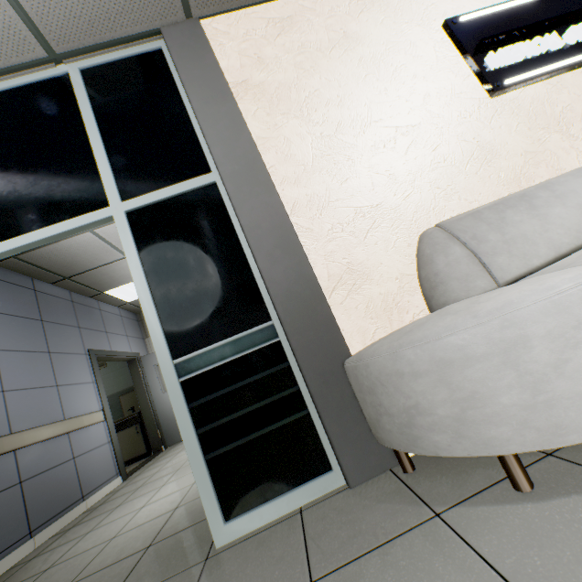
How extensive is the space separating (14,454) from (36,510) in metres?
0.63

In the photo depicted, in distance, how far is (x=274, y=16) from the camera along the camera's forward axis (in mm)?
2278

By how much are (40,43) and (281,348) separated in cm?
263

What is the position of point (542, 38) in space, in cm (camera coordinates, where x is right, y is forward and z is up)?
(187, 218, 188)

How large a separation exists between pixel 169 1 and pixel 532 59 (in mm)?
2684

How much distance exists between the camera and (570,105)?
2.18 m

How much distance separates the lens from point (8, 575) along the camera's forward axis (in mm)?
2447

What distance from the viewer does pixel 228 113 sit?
2010 mm

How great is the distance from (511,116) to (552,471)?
2309 millimetres

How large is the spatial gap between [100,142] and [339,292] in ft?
6.27

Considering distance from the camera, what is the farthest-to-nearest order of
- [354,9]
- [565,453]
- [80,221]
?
[354,9] > [80,221] > [565,453]

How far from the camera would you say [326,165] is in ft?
6.49

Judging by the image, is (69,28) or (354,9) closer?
(69,28)

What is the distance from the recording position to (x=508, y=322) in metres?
0.95

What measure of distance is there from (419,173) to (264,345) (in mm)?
1547

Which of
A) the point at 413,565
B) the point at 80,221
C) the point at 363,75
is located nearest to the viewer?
the point at 413,565

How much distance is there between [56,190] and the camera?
1.94m

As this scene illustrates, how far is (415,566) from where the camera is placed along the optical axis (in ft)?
2.92

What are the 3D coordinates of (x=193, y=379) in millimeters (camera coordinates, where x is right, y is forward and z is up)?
(-561, 1688, -510)

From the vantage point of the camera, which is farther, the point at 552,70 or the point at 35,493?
the point at 35,493

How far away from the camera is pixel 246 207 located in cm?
185

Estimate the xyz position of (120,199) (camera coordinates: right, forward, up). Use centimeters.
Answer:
(-111, 191, 59)

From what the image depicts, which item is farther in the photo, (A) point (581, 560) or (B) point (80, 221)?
(B) point (80, 221)
